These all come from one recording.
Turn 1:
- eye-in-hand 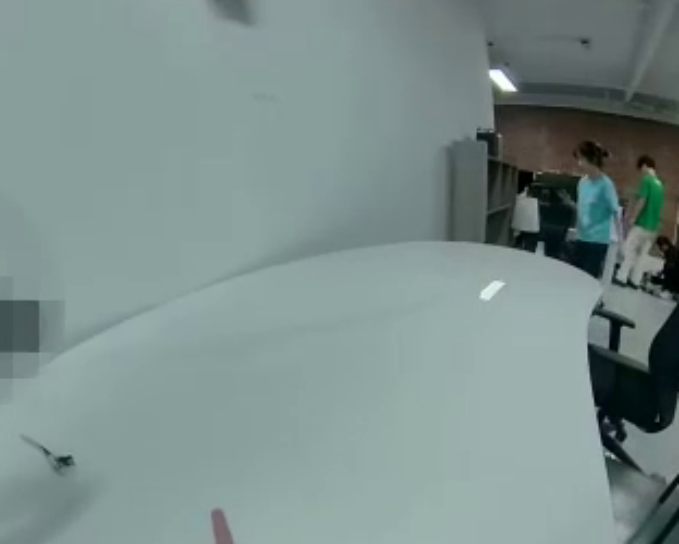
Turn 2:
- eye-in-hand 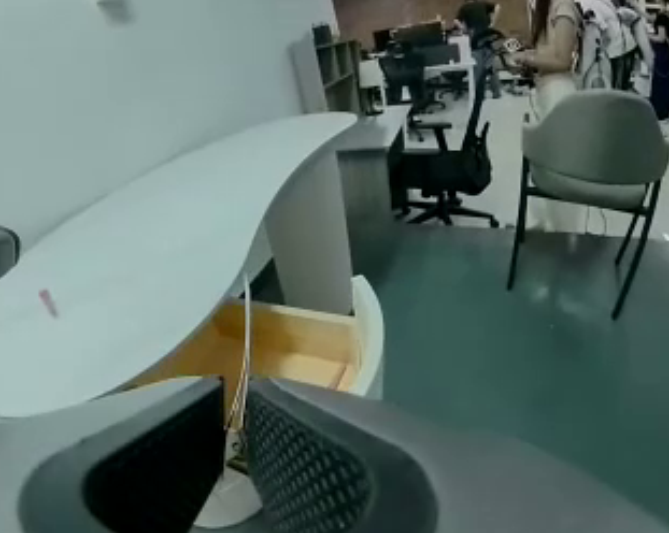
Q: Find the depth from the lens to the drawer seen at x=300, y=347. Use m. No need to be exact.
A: approximately 0.55 m
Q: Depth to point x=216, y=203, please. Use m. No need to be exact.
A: approximately 0.58 m
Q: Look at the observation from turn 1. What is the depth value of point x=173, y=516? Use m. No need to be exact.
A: approximately 0.13 m
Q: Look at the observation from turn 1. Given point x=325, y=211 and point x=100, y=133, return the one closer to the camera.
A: point x=100, y=133
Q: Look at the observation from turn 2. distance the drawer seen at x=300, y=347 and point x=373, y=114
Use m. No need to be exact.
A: approximately 2.01 m
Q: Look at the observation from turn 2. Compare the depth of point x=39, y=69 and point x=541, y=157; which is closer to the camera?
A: point x=39, y=69
